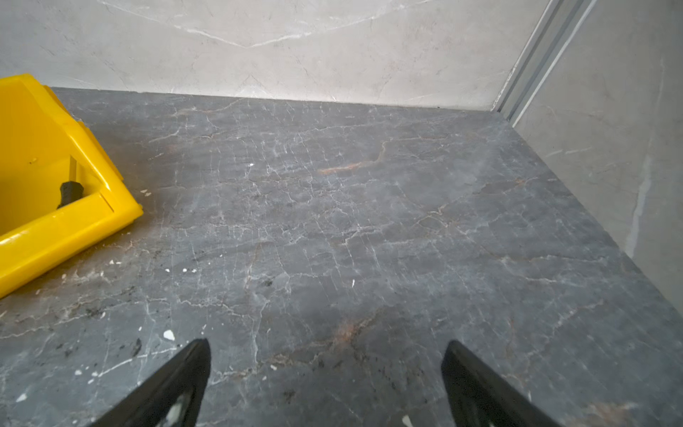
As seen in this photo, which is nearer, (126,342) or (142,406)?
(142,406)

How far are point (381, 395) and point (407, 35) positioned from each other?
1.352 feet

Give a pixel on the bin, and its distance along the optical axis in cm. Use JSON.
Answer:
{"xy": [55, 228], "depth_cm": 16.6}

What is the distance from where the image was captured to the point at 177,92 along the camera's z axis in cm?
40.2

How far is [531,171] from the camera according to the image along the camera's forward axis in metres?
0.292

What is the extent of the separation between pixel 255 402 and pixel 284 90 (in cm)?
39.0

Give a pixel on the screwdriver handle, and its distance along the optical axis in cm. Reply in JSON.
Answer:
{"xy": [70, 192], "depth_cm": 21.2}

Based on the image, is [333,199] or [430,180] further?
[430,180]

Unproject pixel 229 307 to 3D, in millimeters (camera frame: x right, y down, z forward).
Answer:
(-74, 66, 174)

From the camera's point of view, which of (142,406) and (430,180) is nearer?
(142,406)

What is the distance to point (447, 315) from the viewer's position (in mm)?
178

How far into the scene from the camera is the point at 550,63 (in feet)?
1.127

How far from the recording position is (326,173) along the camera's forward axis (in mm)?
272

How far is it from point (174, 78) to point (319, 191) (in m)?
0.332

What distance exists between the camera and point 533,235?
23.0cm

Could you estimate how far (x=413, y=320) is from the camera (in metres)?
0.174

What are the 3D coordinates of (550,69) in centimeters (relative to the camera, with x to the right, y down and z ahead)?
(31.8, -19.2, 34.6)

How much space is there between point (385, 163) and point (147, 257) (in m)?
0.251

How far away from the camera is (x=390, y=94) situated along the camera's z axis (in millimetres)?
403
